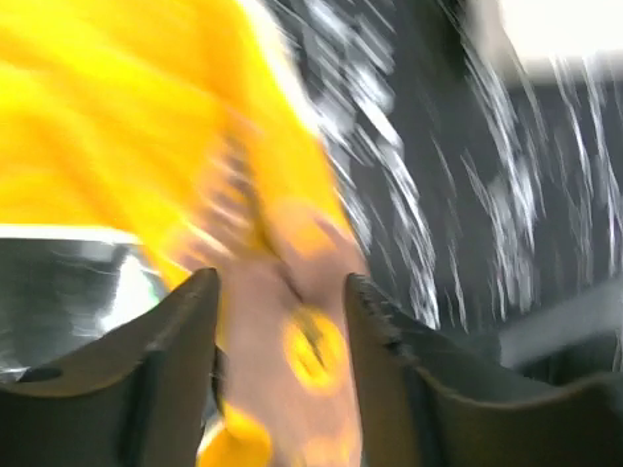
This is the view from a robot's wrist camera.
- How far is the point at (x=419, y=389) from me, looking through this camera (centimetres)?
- 7.4 centimetres.
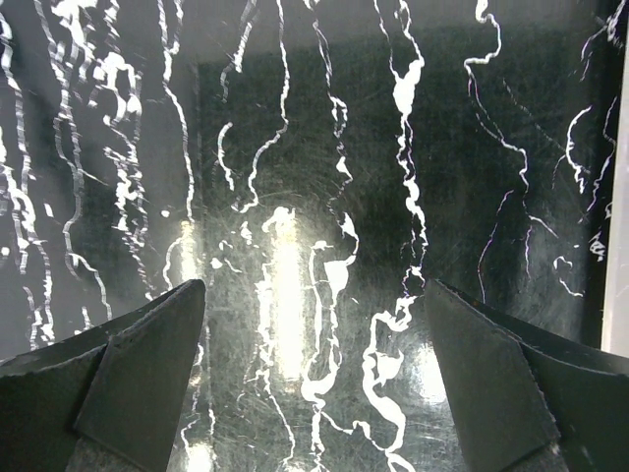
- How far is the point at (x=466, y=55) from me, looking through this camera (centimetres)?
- 19.3 centimetres.
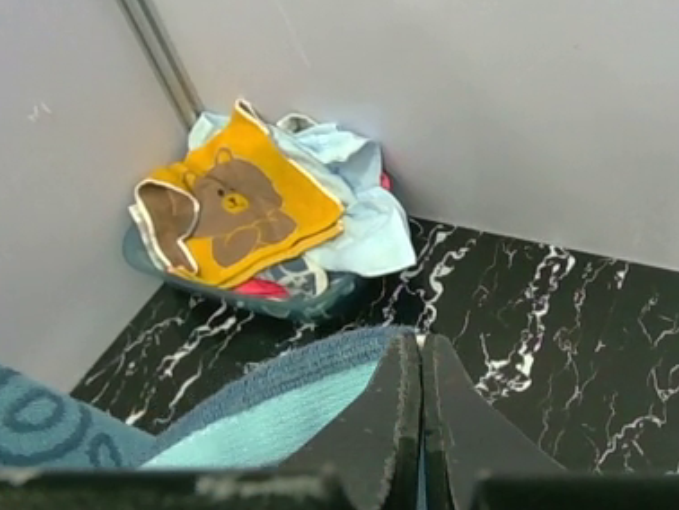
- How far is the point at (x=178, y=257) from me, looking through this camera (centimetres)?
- 96.7 centimetres.
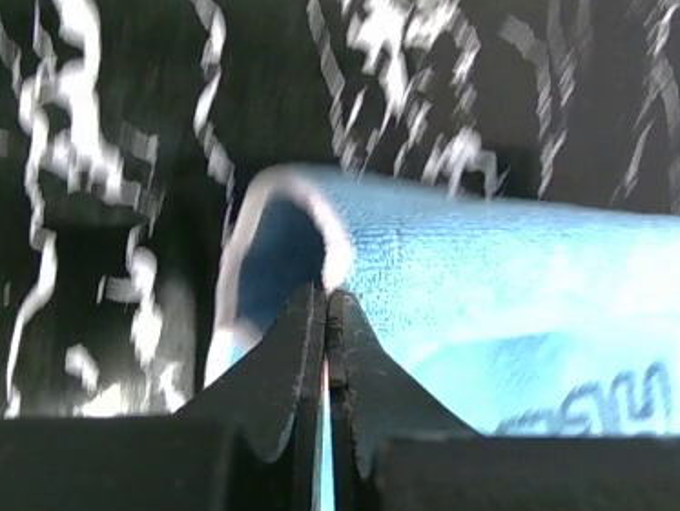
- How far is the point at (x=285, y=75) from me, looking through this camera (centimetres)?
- 21.5 centimetres.
